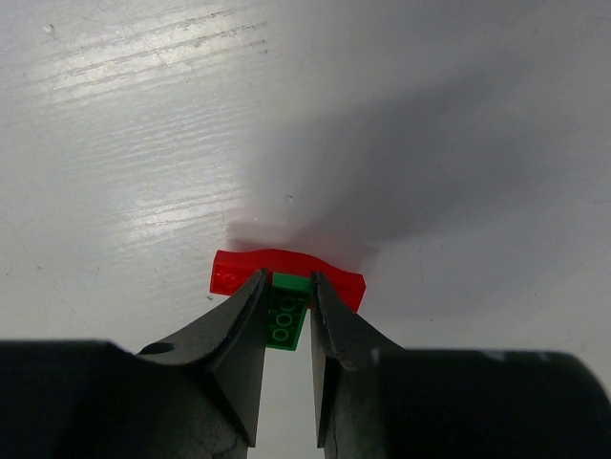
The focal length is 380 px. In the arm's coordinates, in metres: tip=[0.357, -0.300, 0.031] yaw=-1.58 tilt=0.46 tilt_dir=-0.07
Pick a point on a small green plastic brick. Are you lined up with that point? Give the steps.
Small green plastic brick: at (289, 301)
Going straight down, the gripper lands at: (290, 255)
Gap right in the image: about 0.001 m
Gap up in the image: about 0.016 m (as if seen from straight overhead; perspective puts the point's pixel below the landing spot)
Image right, in the arm's axes = (cos(yaw), sin(yaw)) = (cos(-1.58), sin(-1.58)) = (-0.009, -1.000)
Image up, in the arm's axes = (-sin(yaw), cos(yaw)) = (1.000, -0.009)
Move = gap right * image right + gap up * image up = 0.001 * (-0.009, -1.000) + 0.016 * (1.000, -0.009) = (0.016, -0.001) m
Goal = tip + move = (0.357, -0.300) + (0.016, -0.001) = (0.373, -0.301) m
Length of the move = sqrt(0.016^2 + (-0.001)^2) = 0.016 m
Lined up (within 0.02 m)? 0.016 < 0.02, so yes
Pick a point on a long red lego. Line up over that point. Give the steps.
Long red lego: at (234, 267)
Going straight down, the gripper lands at: (290, 255)
Gap right in the image: about -0.022 m
Gap up in the image: about 0.002 m
Image right, in the arm's axes = (cos(yaw), sin(yaw)) = (cos(-1.58), sin(-1.58)) = (-0.009, -1.000)
Image up, in the arm's axes = (-sin(yaw), cos(yaw)) = (1.000, -0.009)
Move = gap right * image right + gap up * image up = -0.022 * (-0.009, -1.000) + 0.002 * (1.000, -0.009) = (0.002, 0.022) m
Goal = tip + move = (0.357, -0.300) + (0.002, 0.022) = (0.359, -0.278) m
Length of the move = sqrt(0.002^2 + 0.022^2) = 0.022 m
Lined up to begin with (within 0.02 m)? 0.022 >= 0.02, so no
